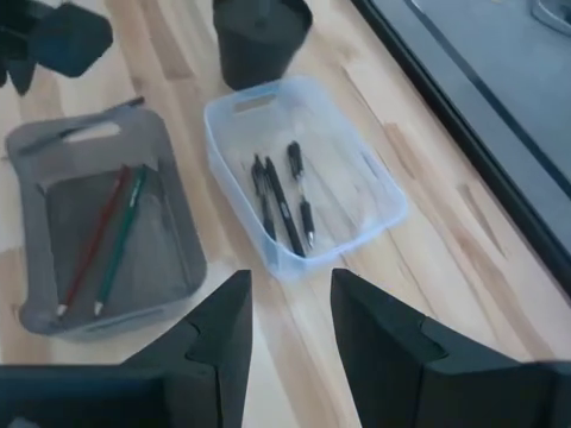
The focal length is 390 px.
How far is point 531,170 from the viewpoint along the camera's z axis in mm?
1875

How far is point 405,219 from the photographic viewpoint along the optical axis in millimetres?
473

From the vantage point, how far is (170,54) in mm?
520

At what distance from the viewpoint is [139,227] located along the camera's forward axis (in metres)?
0.387

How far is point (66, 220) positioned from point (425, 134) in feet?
1.532

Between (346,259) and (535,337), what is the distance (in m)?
0.221

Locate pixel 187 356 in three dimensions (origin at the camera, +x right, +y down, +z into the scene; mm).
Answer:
(-15, 22, 59)

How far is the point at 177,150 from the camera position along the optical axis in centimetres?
44.8

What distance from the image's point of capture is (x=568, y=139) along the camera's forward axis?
6.671 feet

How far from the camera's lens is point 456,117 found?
559 mm

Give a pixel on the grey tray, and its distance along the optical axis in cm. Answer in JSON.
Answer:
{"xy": [99, 243], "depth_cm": 36.9}

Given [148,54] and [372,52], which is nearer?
[148,54]

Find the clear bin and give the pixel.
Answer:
(303, 178)

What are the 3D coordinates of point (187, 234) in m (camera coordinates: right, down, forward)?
(-0.102, 0.022, 0.393)

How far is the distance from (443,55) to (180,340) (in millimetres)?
2451

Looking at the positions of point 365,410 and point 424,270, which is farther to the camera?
point 424,270

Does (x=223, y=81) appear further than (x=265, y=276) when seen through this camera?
Yes

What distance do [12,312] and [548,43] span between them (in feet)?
9.874

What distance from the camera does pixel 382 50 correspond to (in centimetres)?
62.4
